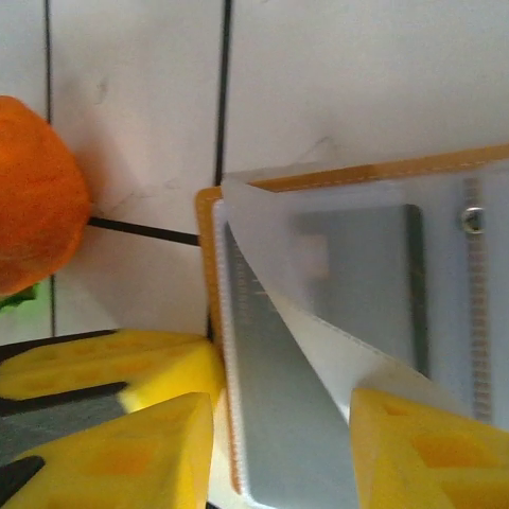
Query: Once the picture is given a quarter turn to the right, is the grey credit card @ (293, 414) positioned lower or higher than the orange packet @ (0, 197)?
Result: lower
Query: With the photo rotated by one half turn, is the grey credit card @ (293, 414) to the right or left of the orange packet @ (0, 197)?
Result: left
